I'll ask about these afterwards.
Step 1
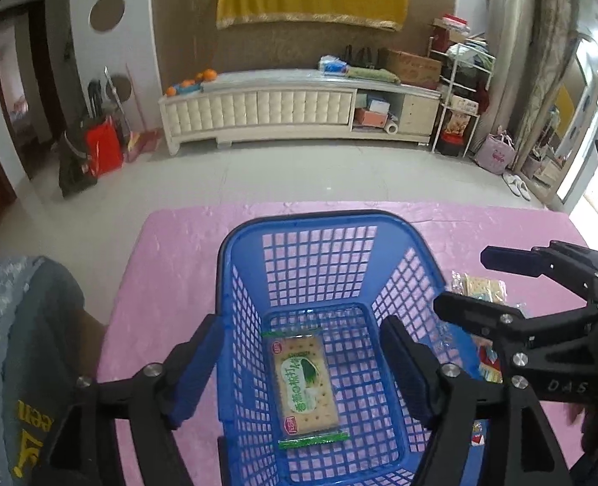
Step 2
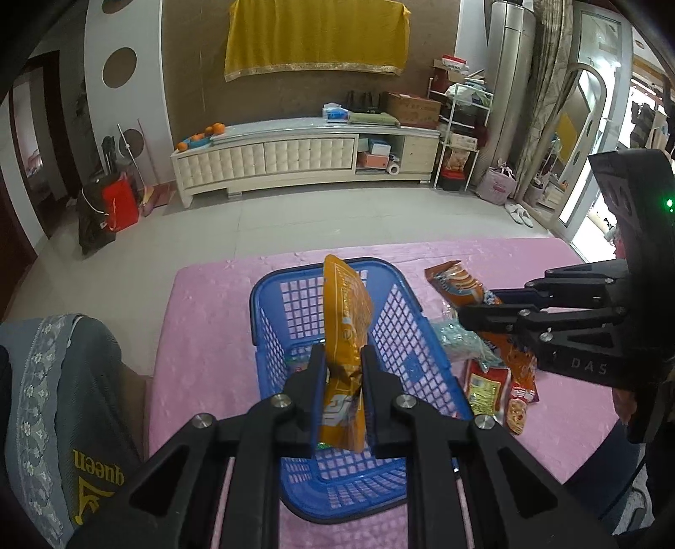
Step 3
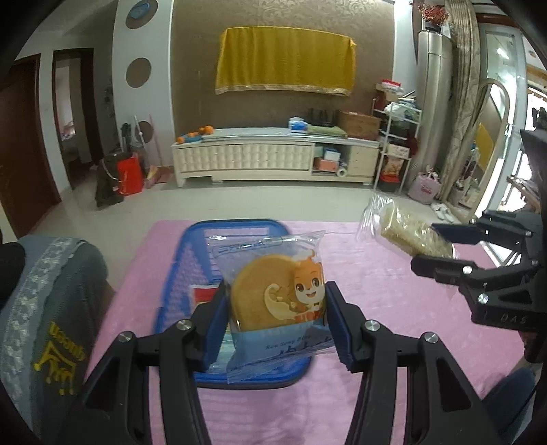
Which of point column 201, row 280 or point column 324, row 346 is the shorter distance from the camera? Point column 324, row 346.
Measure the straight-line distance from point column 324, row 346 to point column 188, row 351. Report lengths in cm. 7.2 cm.
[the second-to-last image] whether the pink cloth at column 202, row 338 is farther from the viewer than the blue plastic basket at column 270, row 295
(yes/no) Yes.
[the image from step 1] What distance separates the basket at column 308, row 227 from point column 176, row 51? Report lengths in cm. 172.2 cm.
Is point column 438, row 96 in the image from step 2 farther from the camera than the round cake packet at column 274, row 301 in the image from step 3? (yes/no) Yes.
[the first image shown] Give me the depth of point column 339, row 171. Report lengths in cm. 125.3 cm.
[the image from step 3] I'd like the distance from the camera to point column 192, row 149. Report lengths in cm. 136.4 cm.
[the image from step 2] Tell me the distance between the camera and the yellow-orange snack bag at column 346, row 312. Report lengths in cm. 11.7 cm.
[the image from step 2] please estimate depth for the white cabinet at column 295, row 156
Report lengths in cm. 133.2 cm.
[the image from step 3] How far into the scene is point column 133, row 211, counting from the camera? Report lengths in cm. 127.4 cm.
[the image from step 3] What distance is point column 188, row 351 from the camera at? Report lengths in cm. 6.4 cm.
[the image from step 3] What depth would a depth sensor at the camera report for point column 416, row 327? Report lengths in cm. 31.3 cm.
